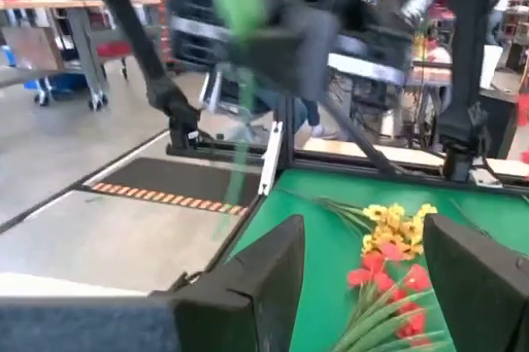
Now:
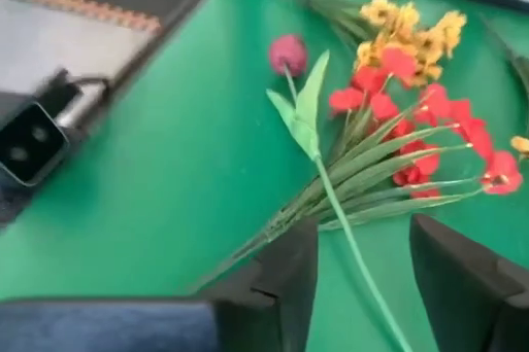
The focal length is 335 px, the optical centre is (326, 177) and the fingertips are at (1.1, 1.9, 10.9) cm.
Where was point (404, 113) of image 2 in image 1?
[398, 284]
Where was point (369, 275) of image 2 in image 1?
out of view
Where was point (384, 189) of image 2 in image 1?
[390, 342]
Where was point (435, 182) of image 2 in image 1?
[425, 334]
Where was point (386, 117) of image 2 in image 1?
[386, 288]
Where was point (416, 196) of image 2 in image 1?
[412, 345]
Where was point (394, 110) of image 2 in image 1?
[391, 283]
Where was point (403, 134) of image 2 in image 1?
[399, 298]
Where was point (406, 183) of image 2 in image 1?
[405, 336]
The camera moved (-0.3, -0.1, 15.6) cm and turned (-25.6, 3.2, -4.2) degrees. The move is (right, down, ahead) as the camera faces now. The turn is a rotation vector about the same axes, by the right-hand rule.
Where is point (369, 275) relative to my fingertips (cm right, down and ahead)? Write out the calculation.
Match in image 1: out of view, so can't triangulate
Depth ≈ 22.0 cm
Right of the camera = (x − centre x) × depth ÷ focal length = (369 − 326) × 22.0 ÷ 335 = 2.8 cm
Down from the camera = (y − centre y) × depth ÷ focal length = (275 − 177) × 22.0 ÷ 335 = 6.4 cm
Offset = (right, down, depth) − fingertips = (2.8, 6.4, 22.0) − (1.1, 1.9, 10.9) = (1.7, 4.5, 11.1) cm
Would the fingertips close on that exact spot? no
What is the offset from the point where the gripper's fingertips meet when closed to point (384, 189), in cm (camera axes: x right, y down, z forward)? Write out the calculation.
Match in image 1: (390, 342)
Lens distortion: small
Corrected for the turn = (390, 342) rotated by (25.6, -3.2, 4.2) degrees = (359, 183)
Disparity in x = 359 − 384 = -25 px
Pixels from centre = 359 − 326 = 33 px
Depth = (focal length × move right − pixels from centre × move ahead) ÷ disparity = (335 × (-0.3) − 33 × 15.6) ÷ (-25) = (-100.5 − 514.8) ÷ (-25) = -615.3 ÷ (-25) = 24.6 cm
Right of the camera = (x − centre x) × depth ÷ focal length = (384 − 326) × 24.6 ÷ 335 = 4.3 cm
Down from the camera = (y − centre y) × depth ÷ focal length = (189 − 177) × 24.6 ÷ 335 = 0.9 cm
Offset = (right, down, depth) − fingertips = (4.3, 0.9, 24.6) − (1.1, 1.9, 10.9) = (3.2, -1.0, 13.7) cm
Would the fingertips close on that exact spot? no
